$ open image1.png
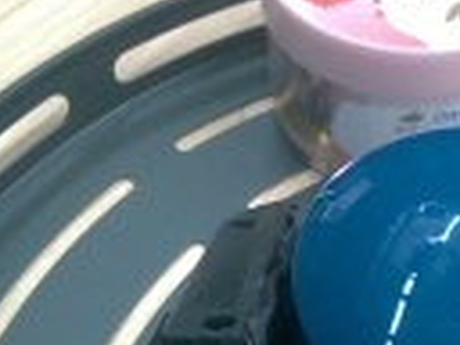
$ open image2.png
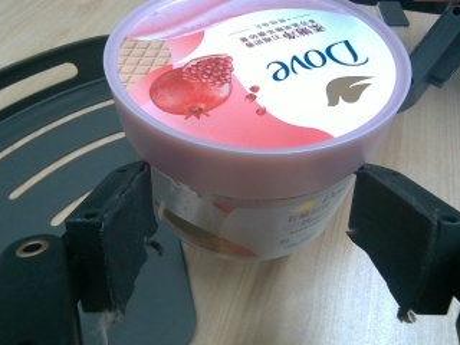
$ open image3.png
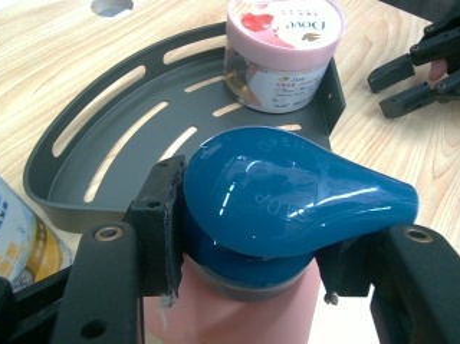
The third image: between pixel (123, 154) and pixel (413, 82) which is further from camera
My answer is pixel (413, 82).
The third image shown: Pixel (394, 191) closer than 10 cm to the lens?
yep
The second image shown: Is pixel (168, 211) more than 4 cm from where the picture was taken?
yep
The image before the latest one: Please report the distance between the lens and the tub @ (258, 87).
Depth: 8.1 cm.
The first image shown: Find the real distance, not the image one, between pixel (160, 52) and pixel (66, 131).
It comes to 5.1 cm.
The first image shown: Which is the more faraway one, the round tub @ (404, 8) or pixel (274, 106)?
Pixel (274, 106) is deeper.
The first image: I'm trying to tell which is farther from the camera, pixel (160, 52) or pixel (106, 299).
Pixel (160, 52), by depth.
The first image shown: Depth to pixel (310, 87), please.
Close to 25.4 cm.
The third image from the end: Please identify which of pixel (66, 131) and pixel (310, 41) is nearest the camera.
The nearer one is pixel (310, 41).
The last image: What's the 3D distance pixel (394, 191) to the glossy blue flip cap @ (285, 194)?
Just about 2.8 cm.
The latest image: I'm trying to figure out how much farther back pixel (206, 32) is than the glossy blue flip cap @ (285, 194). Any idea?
Roughly 21.7 cm farther from the camera.
